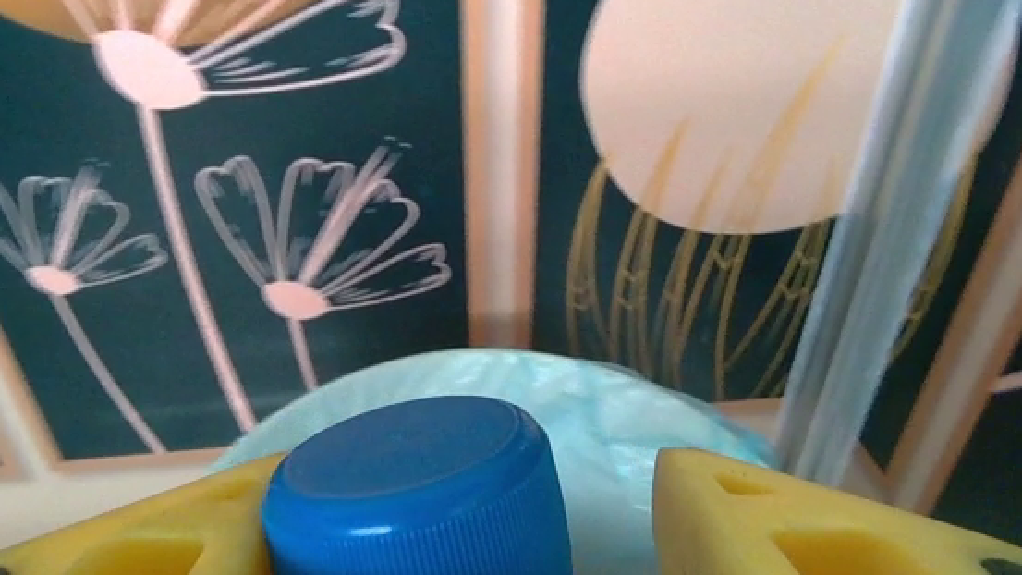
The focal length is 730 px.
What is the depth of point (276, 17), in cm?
38.3
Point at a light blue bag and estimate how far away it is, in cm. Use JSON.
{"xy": [607, 416], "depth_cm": 35.0}
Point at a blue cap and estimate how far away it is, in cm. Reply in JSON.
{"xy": [418, 522], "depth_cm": 6.9}
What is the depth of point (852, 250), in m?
0.492
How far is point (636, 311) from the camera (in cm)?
51.8
